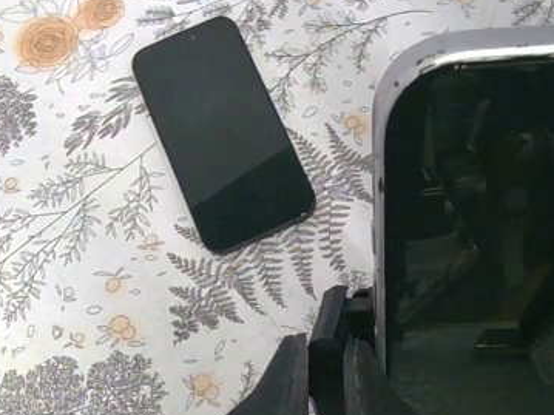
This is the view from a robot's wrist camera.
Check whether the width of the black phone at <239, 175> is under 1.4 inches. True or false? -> false
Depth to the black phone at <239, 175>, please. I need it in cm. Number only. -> 39.3
